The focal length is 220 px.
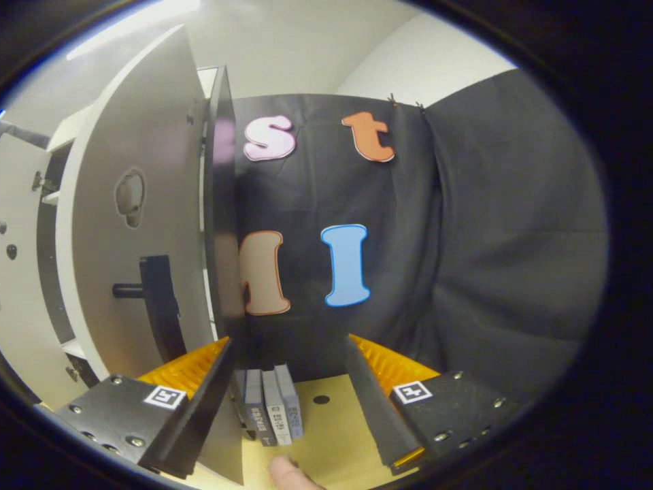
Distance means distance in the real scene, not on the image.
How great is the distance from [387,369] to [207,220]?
30.3cm

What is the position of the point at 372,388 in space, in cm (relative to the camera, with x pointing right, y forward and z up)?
(2.7, 8.4, -7.8)

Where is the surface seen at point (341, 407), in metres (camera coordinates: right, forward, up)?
(0.084, 0.538, -0.604)

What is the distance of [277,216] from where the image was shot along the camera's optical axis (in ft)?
2.256

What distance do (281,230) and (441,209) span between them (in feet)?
2.108

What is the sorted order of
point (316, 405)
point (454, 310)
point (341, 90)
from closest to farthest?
point (316, 405) → point (454, 310) → point (341, 90)

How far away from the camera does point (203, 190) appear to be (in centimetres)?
28.3

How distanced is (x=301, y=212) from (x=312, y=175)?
0.156 meters

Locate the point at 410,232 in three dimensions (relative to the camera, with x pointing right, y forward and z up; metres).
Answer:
(0.315, 0.771, 0.053)

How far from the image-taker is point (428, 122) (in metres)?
0.813

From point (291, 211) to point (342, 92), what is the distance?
1.981m

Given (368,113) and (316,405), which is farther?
(368,113)

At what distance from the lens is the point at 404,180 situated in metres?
0.783

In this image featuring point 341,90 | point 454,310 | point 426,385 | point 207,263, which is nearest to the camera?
point 426,385

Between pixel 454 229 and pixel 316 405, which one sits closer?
pixel 316 405

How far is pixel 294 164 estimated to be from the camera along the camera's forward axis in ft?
2.315

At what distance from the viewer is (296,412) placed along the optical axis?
13.37 inches

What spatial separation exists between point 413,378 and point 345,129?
0.886 metres

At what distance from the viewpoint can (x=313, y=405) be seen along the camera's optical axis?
0.546m

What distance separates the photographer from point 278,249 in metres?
0.686

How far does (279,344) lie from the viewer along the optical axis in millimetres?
688

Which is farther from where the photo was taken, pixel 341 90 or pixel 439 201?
pixel 341 90

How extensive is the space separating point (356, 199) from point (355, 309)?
1.439 feet
